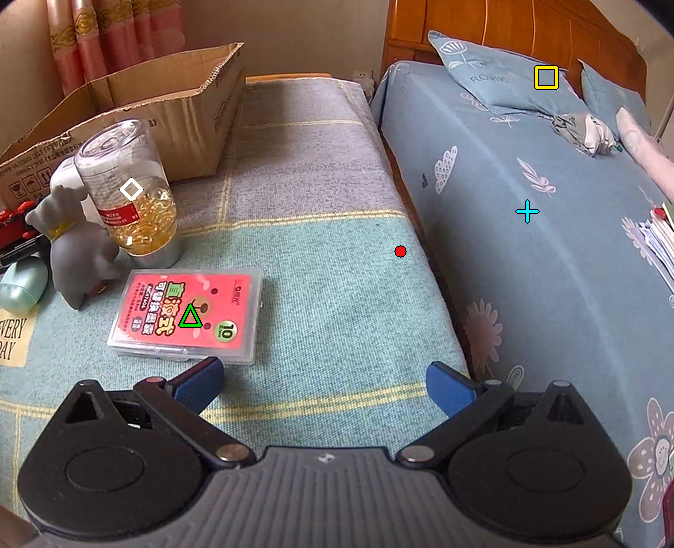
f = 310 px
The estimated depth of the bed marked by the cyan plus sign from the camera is 42.9 cm.
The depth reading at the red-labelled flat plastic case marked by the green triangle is 15.8 cm.
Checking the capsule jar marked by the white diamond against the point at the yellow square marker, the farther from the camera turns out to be the point at the yellow square marker.
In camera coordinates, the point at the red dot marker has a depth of 20.0 cm.
